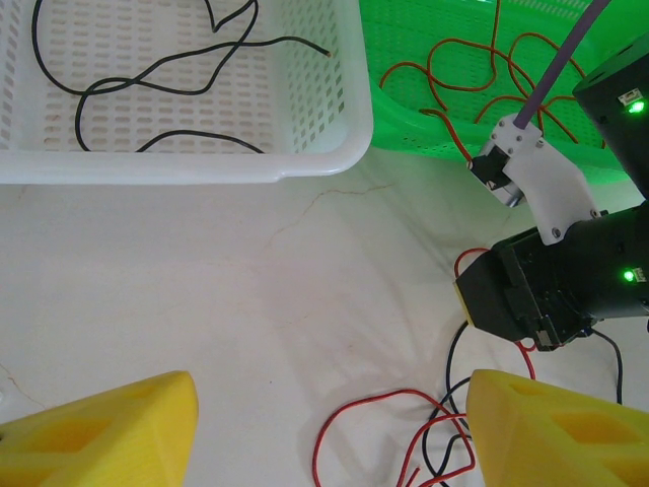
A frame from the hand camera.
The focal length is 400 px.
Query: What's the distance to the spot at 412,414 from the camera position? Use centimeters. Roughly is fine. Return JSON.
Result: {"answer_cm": 31}
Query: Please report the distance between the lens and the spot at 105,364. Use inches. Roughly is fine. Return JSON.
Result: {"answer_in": 11}
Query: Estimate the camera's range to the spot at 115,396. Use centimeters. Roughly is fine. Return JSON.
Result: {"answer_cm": 8}
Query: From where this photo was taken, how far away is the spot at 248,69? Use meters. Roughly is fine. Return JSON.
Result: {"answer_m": 0.34}
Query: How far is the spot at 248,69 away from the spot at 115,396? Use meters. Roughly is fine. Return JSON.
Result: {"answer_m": 0.32}
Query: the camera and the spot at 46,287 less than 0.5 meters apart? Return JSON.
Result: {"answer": true}
